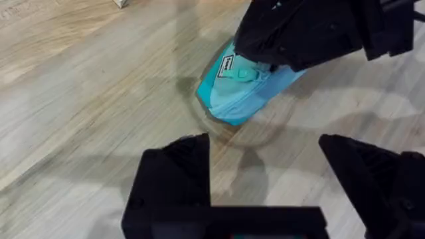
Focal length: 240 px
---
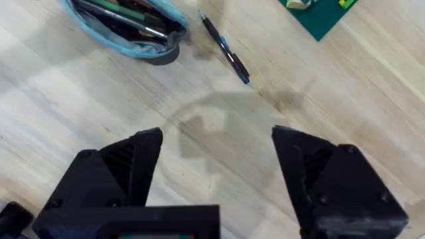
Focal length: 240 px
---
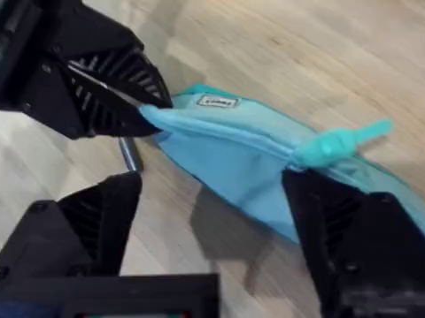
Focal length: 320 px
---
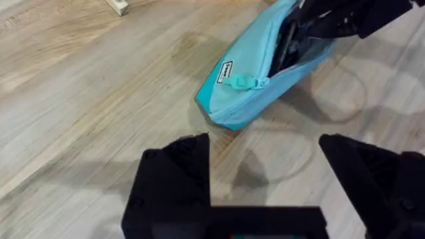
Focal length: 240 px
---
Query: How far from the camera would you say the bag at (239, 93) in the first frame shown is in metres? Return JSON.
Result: {"answer_m": 0.275}
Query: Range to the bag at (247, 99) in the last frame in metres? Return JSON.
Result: {"answer_m": 0.274}
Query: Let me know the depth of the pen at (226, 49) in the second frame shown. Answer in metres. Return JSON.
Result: {"answer_m": 0.407}
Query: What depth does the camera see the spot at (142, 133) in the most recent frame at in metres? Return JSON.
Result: {"answer_m": 0.308}
